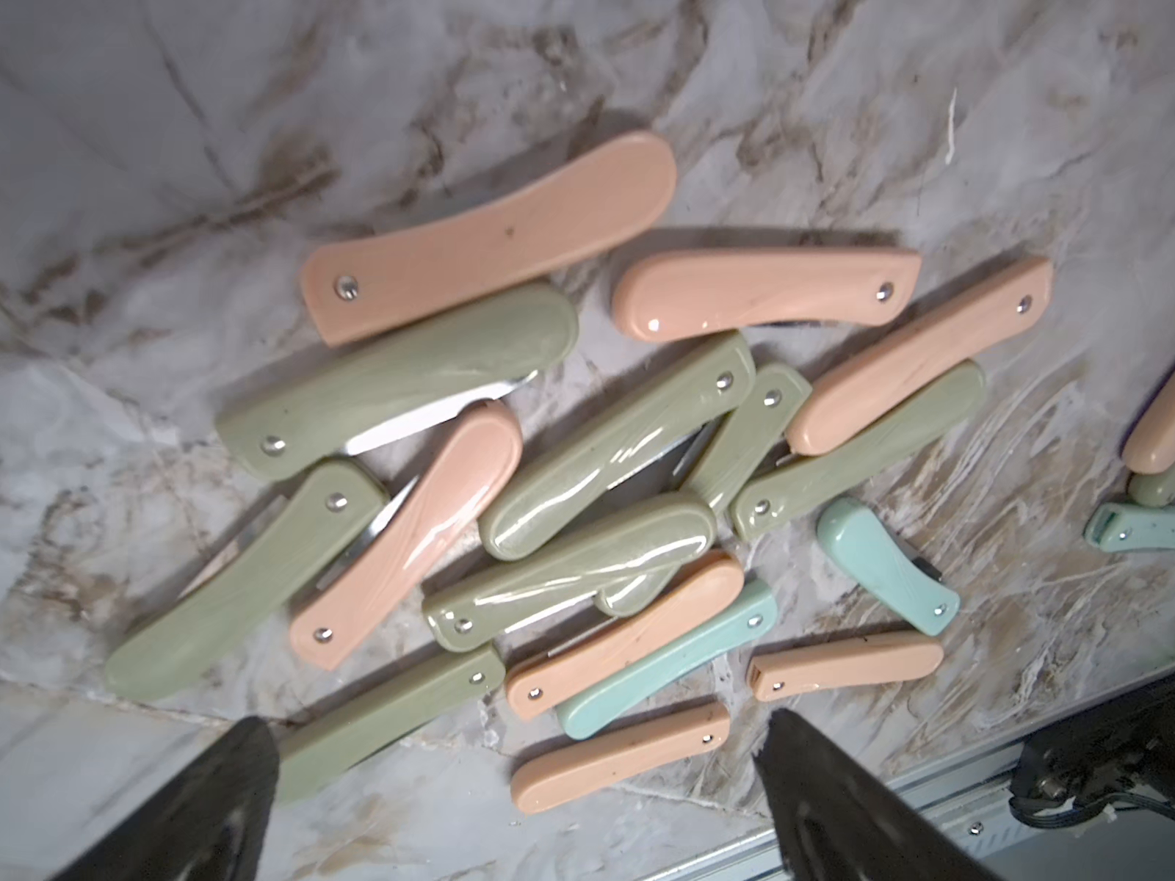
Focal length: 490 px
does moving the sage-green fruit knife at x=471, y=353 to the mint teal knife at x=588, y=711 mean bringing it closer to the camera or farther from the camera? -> Farther
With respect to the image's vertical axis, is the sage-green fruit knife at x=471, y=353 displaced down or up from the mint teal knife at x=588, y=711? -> Up
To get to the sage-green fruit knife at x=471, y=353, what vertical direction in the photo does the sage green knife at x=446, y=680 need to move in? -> Up
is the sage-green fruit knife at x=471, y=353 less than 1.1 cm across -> No
